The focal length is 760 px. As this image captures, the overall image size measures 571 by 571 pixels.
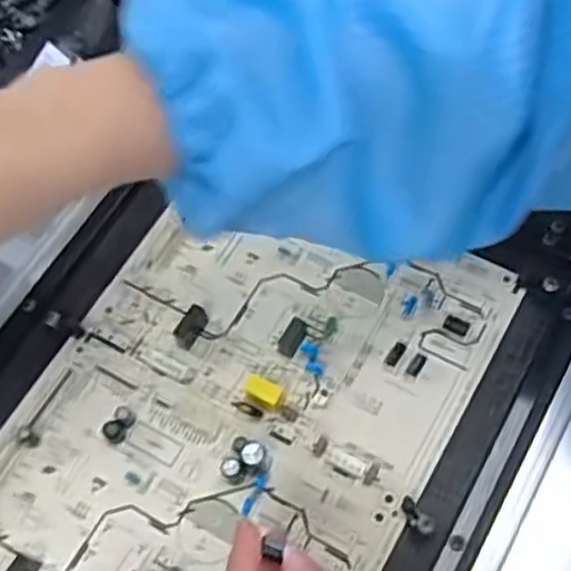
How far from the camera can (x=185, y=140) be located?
0.882ft

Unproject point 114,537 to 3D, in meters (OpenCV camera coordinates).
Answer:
(-0.082, 0.121, 0.359)

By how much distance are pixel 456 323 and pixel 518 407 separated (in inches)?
2.10

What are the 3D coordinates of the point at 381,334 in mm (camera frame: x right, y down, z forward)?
(50, 26, 395)

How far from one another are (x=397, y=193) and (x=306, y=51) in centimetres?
6.8

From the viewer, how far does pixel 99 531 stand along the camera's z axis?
36.1 centimetres

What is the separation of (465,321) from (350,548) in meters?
0.13

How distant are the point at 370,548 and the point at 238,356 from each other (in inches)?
4.64

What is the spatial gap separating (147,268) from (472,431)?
0.20 metres

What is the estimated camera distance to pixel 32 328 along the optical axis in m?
0.40

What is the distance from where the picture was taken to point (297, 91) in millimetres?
267

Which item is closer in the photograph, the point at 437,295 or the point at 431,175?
the point at 431,175

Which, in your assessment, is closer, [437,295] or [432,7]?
[432,7]

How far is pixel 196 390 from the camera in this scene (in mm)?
390

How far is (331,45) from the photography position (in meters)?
0.27

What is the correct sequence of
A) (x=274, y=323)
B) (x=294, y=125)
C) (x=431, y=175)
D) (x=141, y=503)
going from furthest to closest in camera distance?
(x=274, y=323) > (x=141, y=503) > (x=431, y=175) > (x=294, y=125)

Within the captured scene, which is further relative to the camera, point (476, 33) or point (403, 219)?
point (403, 219)

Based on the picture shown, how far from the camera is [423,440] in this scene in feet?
1.20

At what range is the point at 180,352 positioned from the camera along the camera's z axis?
399 mm

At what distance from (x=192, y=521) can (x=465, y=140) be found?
0.703 feet

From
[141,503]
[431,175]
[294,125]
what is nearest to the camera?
[294,125]

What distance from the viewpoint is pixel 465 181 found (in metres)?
0.30

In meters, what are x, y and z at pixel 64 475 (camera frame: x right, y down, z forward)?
(-0.110, 0.095, 0.374)
